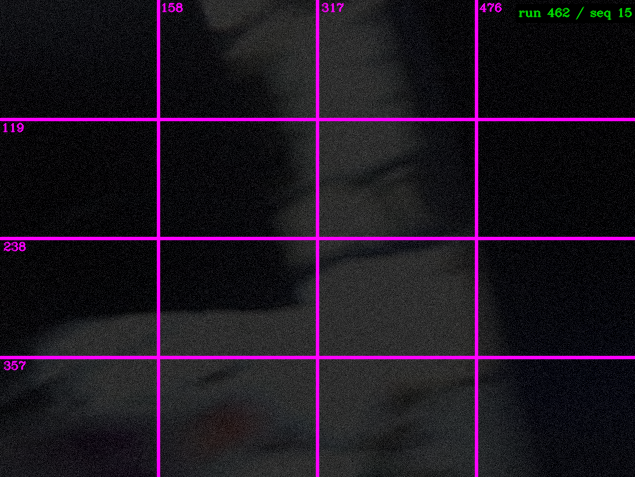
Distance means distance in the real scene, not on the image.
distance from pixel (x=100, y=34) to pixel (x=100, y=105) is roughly 5.1 cm
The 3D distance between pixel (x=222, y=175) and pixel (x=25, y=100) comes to 15.5 cm.
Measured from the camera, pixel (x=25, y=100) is 80.4 cm away.
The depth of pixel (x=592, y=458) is 46.8 cm.
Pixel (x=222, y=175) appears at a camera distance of 78.8 cm.
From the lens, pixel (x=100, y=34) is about 77.5 cm away.
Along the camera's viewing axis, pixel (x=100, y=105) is 79.2 cm out.
